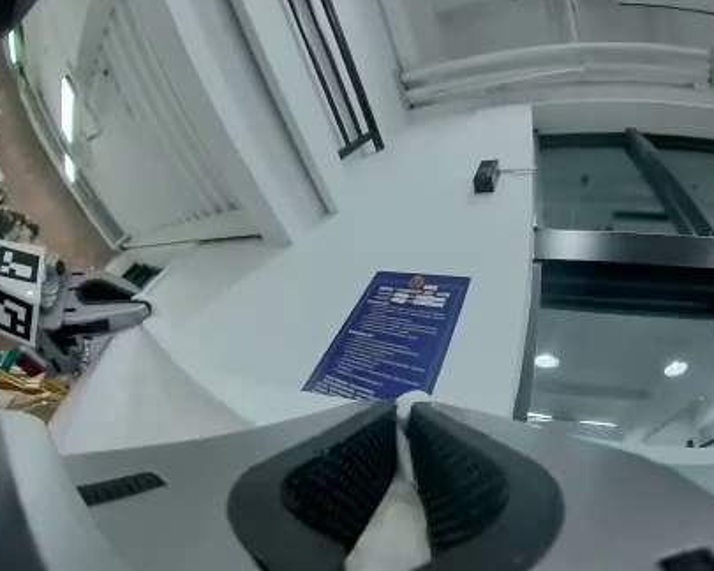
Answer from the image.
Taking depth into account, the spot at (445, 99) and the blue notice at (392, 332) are 288 centimetres apart.
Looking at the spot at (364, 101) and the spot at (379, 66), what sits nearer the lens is the spot at (364, 101).
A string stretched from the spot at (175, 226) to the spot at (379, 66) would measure 275 centimetres.
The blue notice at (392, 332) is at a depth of 65 centimetres.
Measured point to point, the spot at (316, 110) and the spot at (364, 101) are 93 centimetres apart.
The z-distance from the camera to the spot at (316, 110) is 119 centimetres.
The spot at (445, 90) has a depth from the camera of 230 centimetres.
